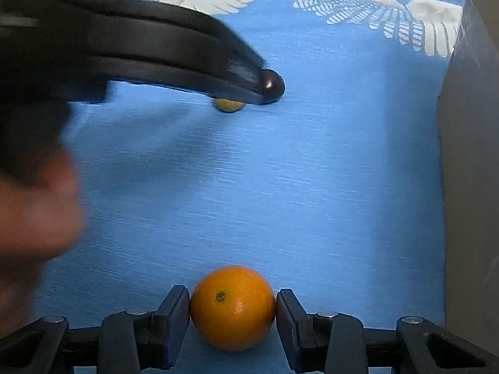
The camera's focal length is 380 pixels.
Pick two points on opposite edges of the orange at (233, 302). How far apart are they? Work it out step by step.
Real size: about 3.2 cm
Edge pixels: (233, 266), (233, 351)
Size in pixels = 351 - 266 = 85 px
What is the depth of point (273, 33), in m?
0.335
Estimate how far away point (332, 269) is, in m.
0.202
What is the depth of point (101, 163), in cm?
26.5
